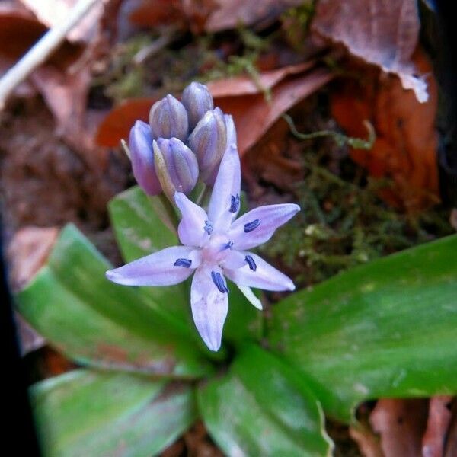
The camera is separated from the pale blue flower at (x=216, y=249) by 0.104 m.
The depth of the green leaf at (x=105, y=315) is 0.134 m.
The camera is separated from the orange-brown leaf at (x=394, y=133) by 0.132 m.
Seen from the camera, the dry brown leaf at (x=238, y=104) lies at a depth of 0.137 m.
The camera sees the unopened bud cluster at a depth of 0.103 m.
